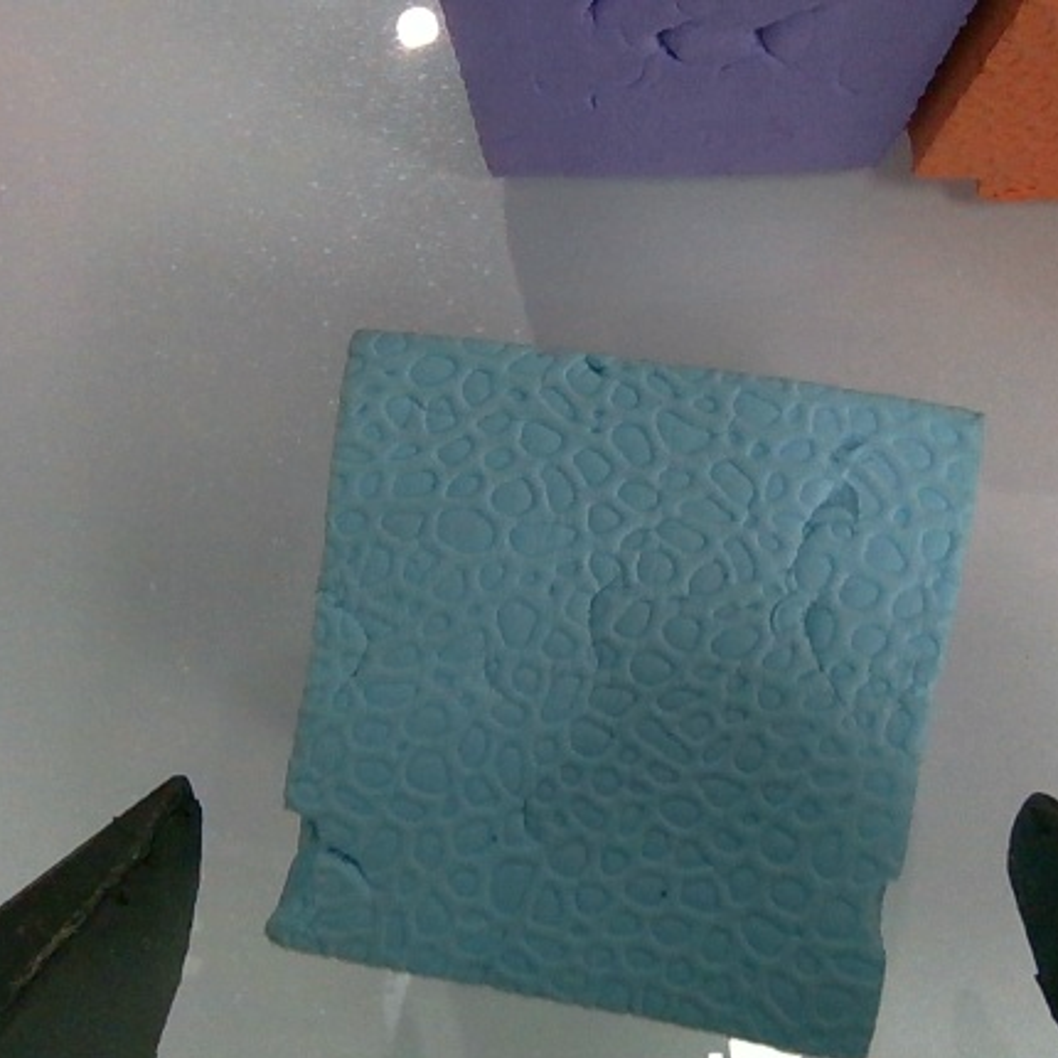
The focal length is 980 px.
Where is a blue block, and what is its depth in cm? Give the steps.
Position in the image: (636, 601)
Edges: (559, 1001), (671, 368)
Size in pixels = √((671 − 559)² + (1001 − 368)²) = 643 px
Actual size ≈ 5.9 cm
Depth = focal length × actual size / size in pixels = 980 × 5.9 / 643 = 9.0 cm
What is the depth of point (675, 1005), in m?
0.088
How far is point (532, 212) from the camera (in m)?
0.150
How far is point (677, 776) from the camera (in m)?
0.090
